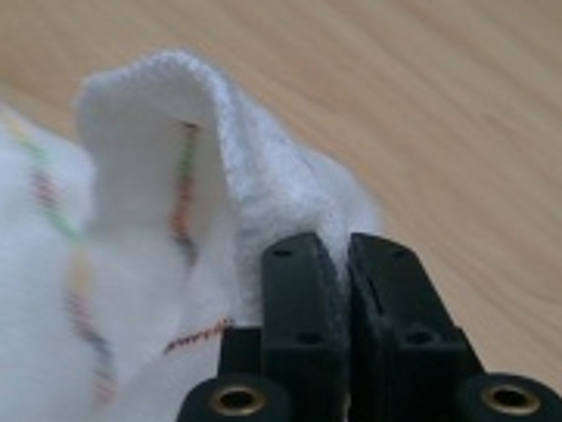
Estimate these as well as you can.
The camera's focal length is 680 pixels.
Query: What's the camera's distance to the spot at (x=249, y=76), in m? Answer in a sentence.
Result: I'd estimate 0.300 meters.
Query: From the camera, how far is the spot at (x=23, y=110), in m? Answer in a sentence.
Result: The depth is 0.261 meters.
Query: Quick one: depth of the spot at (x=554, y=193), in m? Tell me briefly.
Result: Estimated at 0.290 meters.
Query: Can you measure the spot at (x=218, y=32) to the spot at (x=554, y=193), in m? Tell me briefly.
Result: roughly 0.167 meters
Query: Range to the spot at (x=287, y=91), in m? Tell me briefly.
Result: Depth: 0.299 meters.
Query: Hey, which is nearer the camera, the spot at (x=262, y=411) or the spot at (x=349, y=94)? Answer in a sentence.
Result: The spot at (x=262, y=411) is in front.
